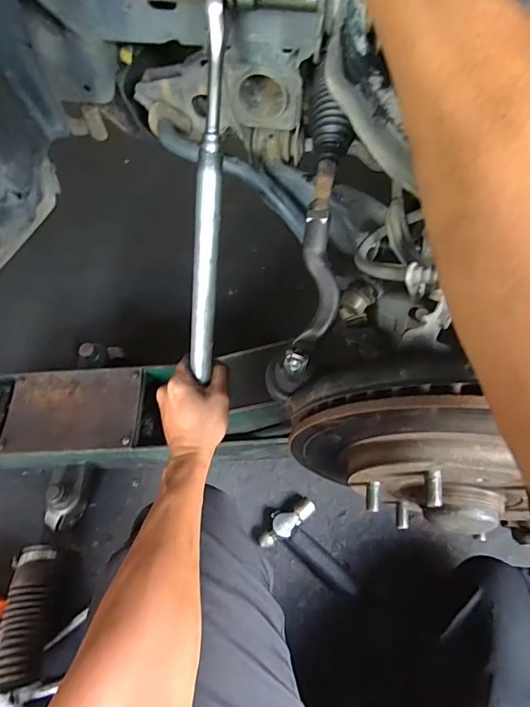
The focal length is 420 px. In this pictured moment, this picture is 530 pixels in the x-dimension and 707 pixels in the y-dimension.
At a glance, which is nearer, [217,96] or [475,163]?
[475,163]

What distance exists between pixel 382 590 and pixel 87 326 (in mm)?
824

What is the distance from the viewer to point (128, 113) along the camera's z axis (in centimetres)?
59.8

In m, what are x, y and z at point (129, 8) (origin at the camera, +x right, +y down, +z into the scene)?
(-0.143, -0.364, 0.422)

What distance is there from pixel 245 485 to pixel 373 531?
0.249m

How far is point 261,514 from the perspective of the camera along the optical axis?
80.5 centimetres

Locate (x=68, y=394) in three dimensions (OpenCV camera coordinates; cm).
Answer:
(-35.9, 7.1, 78.9)

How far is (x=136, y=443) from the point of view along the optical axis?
75.5 centimetres

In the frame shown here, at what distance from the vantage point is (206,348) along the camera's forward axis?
1.606 ft

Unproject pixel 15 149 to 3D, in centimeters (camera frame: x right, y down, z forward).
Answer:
(-23.9, -19.6, 39.5)

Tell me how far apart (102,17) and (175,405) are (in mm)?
431

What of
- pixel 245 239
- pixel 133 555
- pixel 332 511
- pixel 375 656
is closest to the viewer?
pixel 133 555

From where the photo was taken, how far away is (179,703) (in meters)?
0.312

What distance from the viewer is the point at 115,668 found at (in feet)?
1.000

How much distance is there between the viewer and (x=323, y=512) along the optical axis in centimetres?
80.7

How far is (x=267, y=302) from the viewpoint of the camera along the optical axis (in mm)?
1186

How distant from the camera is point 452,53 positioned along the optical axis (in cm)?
15.1

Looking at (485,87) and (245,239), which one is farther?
(245,239)

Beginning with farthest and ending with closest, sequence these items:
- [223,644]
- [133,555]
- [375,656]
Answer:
[375,656] → [223,644] → [133,555]

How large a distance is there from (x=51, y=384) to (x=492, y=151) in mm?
819

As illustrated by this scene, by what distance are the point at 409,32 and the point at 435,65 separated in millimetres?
22

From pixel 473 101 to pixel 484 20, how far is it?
31 mm

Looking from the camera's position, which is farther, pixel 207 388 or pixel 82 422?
pixel 82 422
